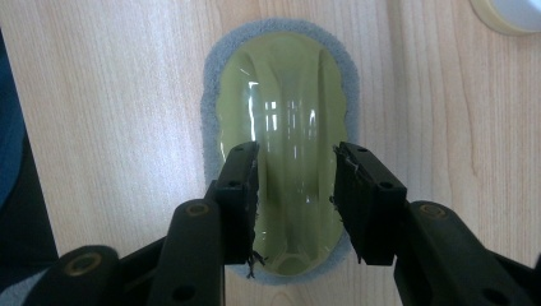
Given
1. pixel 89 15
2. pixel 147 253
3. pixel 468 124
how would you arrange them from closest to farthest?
pixel 147 253
pixel 89 15
pixel 468 124

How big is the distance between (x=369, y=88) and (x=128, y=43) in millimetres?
137

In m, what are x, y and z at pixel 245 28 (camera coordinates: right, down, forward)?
(-0.013, -0.068, 0.152)

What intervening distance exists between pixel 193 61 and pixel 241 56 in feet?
0.220

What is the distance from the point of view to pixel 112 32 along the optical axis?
0.148 meters

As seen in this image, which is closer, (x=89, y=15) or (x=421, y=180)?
(x=89, y=15)

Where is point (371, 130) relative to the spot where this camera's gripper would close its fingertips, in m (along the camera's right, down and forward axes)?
(0.051, -0.020, 0.052)

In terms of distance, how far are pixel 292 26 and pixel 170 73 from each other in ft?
0.238

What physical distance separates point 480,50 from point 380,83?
6.2cm

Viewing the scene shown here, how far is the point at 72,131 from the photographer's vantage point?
0.506 ft

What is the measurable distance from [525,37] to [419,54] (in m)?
0.063

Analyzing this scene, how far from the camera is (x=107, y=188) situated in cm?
16.0

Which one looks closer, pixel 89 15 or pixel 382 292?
pixel 89 15

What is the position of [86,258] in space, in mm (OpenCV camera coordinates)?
(-38, 22, 57)

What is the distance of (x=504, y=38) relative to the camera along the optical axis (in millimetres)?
160

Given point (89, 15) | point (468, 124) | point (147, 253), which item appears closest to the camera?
point (147, 253)

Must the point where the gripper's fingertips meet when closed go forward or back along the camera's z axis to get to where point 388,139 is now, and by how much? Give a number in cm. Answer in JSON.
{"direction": "forward", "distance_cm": 5.3}

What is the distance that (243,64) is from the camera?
97 mm

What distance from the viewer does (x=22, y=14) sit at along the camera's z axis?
0.145 meters

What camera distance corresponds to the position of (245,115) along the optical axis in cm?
10.2

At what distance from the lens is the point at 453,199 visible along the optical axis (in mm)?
173

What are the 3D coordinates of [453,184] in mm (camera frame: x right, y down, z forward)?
(114, 20, 172)

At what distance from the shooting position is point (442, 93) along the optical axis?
0.163 meters

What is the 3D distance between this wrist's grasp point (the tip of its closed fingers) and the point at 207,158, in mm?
66

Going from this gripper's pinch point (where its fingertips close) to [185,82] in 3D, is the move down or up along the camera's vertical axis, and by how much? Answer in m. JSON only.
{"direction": "up", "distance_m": 0.046}

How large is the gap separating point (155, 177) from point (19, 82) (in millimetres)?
88
